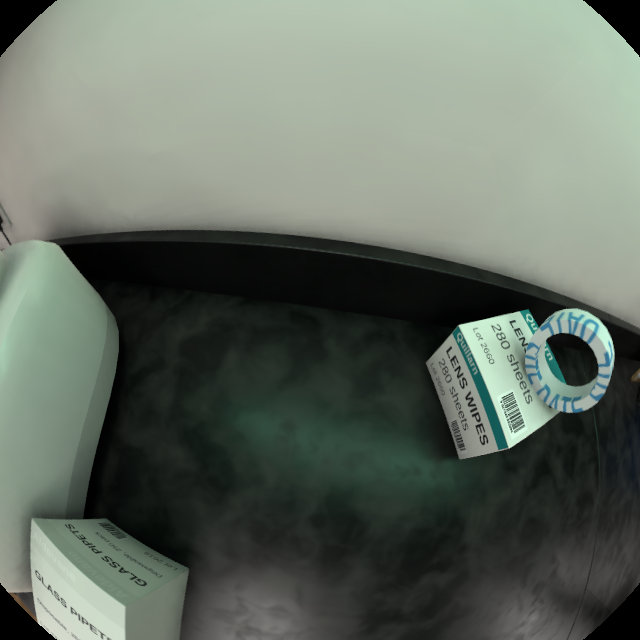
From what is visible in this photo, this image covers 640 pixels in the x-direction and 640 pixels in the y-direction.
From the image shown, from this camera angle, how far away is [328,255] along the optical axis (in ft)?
0.711

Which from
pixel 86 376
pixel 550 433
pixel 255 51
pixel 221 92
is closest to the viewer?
pixel 255 51

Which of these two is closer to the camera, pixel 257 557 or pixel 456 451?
pixel 257 557

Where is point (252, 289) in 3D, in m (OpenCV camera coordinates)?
(-0.076, -0.034, 0.273)

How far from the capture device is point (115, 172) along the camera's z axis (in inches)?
6.68

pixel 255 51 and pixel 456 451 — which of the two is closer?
pixel 255 51

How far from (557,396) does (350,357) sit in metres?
0.204

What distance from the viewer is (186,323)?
0.265 m

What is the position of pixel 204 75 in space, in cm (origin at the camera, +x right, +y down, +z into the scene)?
(-8.4, -17.8, 10.4)

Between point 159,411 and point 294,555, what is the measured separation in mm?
186

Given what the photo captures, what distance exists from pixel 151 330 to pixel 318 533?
282mm

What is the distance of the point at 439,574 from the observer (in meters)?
0.123

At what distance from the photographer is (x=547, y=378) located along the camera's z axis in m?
0.147

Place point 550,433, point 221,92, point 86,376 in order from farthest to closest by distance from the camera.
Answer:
point 550,433 → point 86,376 → point 221,92

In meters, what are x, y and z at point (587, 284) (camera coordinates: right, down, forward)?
(0.342, -0.045, 0.184)

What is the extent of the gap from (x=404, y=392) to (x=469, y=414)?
0.070 meters

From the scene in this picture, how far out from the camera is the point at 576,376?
234 millimetres

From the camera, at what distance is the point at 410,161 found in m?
0.152

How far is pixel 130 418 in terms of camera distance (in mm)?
196

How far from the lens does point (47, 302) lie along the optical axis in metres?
0.115

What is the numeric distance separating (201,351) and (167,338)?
0.170 feet

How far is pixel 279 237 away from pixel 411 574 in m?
0.338

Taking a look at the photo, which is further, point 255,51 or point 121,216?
point 121,216
